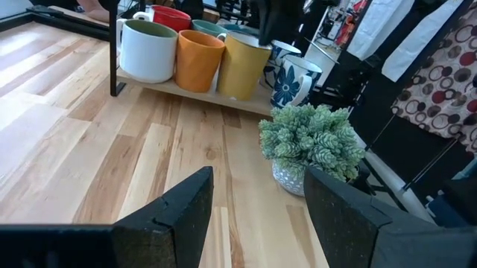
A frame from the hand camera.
how far should the hand go to the side and up or down to be in front of the blue-flowered mug located at 299,74
=> right 10.3 centimetres, up 0.8 centimetres
Can you tell how far the wooden board located at 257,105 is from the camera?
=> approx. 52.4 centimetres
How far forward, along the gripper's axis, is the yellow mug located at 246,56 from the tips of the jaws?
=> approx. 37.2 centimetres
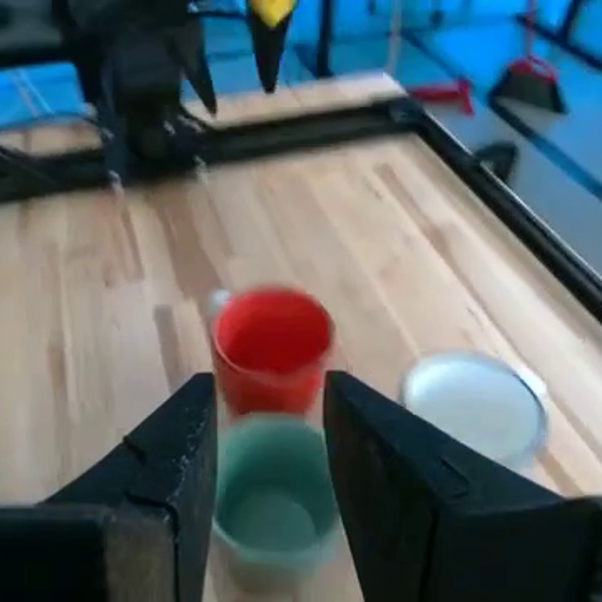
how far should the hand go to the side and up or down to be in front of the green mug located at 276,510
=> right 2.8 centimetres, down 22.5 centimetres
Can you tell how far the green mug located at 276,510 is from the camera?
=> approx. 39.4 centimetres
How far forward, along the gripper's axis, is the red mug located at 273,326 from the tips of the jaws?
=> approx. 28.4 centimetres
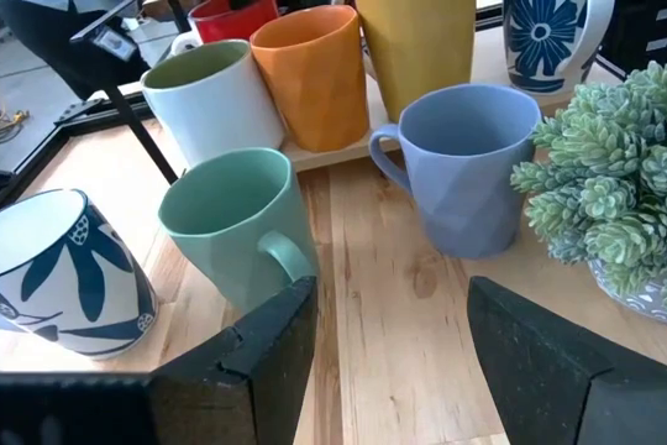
how far should the hand go to the side and up or down to be in front of the orange mug located at 314,87
=> left 4.8 centimetres, up 5.1 centimetres
Can you tell how far the green mug located at 231,210 is from the camera?
=> approx. 29.7 centimetres
How far forward, along the gripper's axis, is the white handle located at 588,45 from the tips of the jaws?
=> approx. 22.6 centimetres
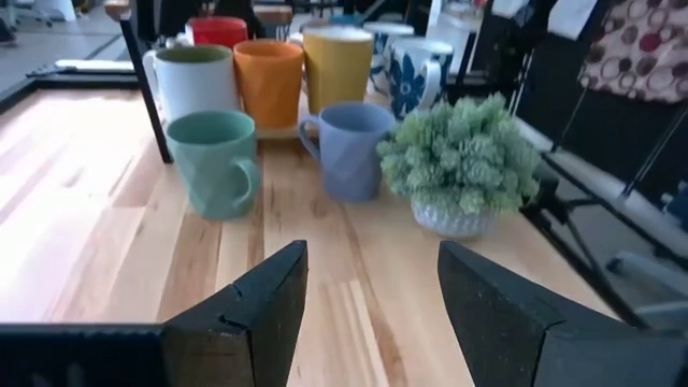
how far should the hand go to the side and up or down to be in front of the yellow mug located at 338,44
=> left 2.1 centimetres, up 8.5 centimetres
Can you tell how far the orange mug located at 269,58 is from the camera?
=> approx. 41.8 centimetres
How far forward, along the gripper's axis, is the yellow mug located at 338,44 from the tips of the jaws?
=> approx. 36.5 centimetres
